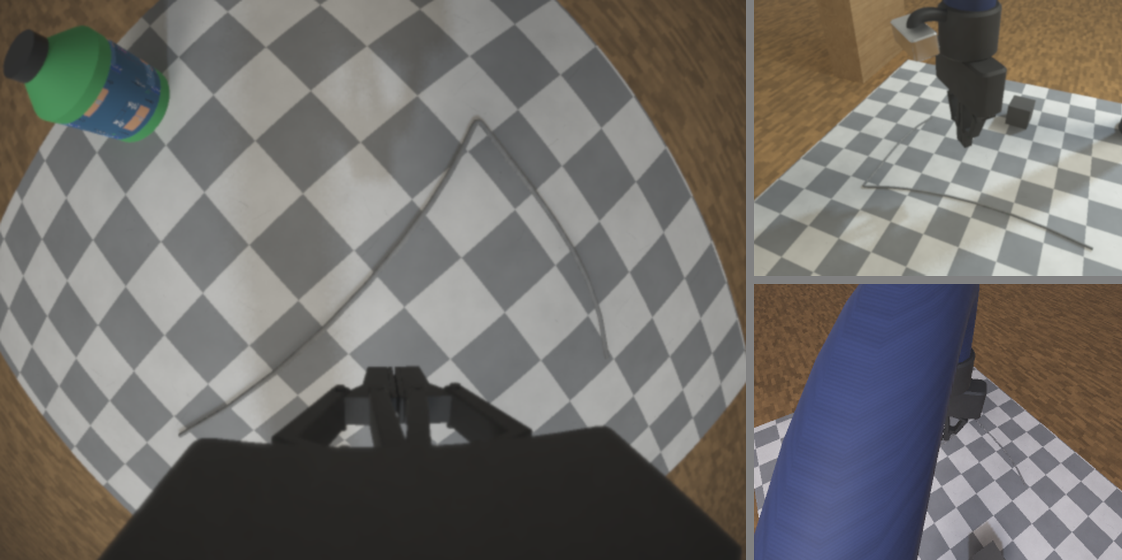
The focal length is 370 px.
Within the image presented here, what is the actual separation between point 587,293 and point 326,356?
21.3cm

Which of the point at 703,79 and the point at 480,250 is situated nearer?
the point at 480,250

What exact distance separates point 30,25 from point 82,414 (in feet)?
5.884

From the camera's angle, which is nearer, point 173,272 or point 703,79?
point 173,272

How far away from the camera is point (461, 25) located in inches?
9.15

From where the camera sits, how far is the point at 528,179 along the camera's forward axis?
24.7 centimetres

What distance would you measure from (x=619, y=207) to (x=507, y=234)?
10.7 centimetres

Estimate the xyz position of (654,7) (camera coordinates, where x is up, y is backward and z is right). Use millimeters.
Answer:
(1034, -841, 1078)

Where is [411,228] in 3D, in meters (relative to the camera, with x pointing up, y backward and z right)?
(0.036, -0.253, 0.026)

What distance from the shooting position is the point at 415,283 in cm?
26.3

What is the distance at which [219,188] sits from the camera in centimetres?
25.2

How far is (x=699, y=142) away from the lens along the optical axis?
925 millimetres

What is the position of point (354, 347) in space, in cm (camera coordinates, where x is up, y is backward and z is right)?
(-5.0, -27.1, -1.4)

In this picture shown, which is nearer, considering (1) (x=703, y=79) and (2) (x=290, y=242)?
(2) (x=290, y=242)

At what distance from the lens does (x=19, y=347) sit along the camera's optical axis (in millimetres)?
274

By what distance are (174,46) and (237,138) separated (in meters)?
0.110

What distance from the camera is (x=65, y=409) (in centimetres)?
28.4

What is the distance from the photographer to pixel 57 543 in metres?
1.257

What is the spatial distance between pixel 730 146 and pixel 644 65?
544 mm

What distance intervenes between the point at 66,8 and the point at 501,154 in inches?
69.25

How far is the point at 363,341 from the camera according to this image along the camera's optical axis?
10.62 inches
